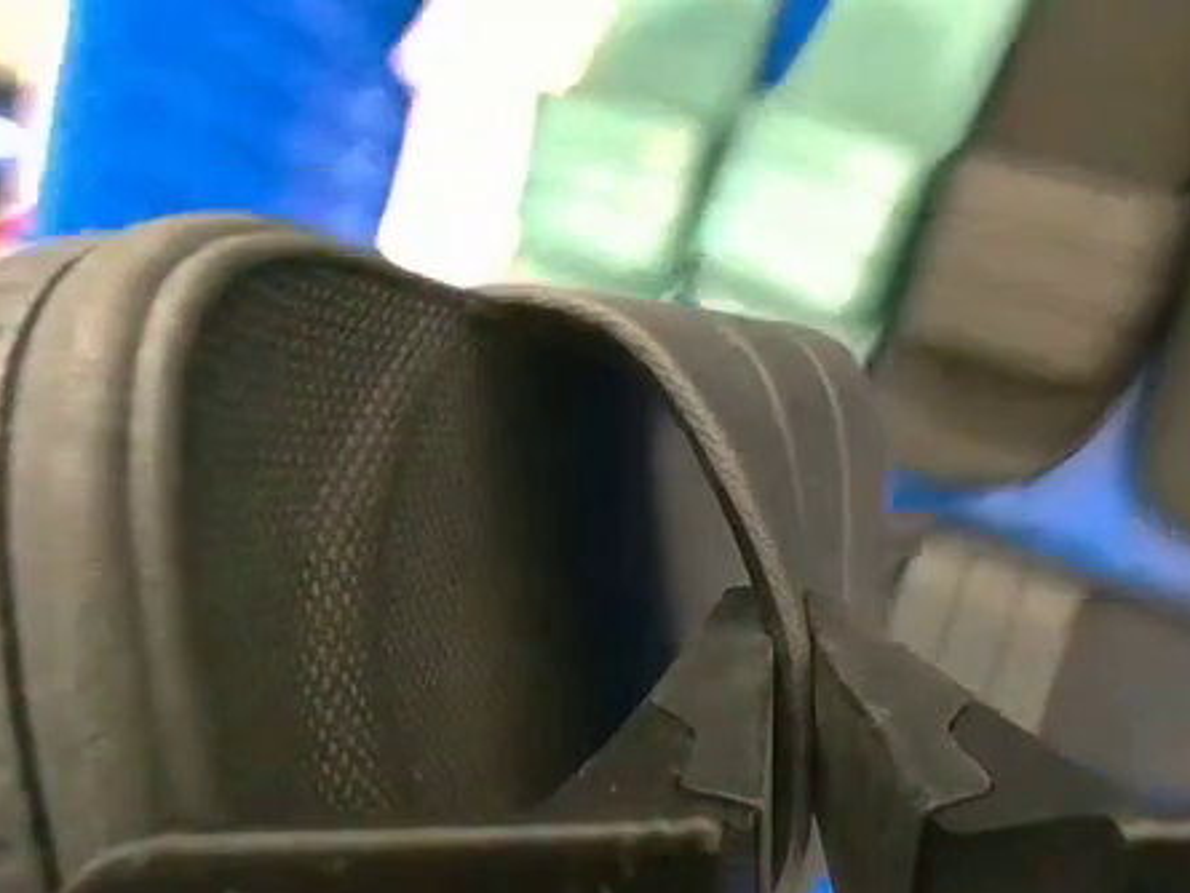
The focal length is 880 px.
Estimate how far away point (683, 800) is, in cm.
6.0
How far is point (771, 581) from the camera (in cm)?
9.7
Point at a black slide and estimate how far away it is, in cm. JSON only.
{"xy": [1177, 699], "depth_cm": 34.9}
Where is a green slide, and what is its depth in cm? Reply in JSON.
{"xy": [629, 132], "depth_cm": 40.2}
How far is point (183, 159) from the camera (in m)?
0.40
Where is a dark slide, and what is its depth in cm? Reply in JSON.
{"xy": [1057, 215], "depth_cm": 33.6}
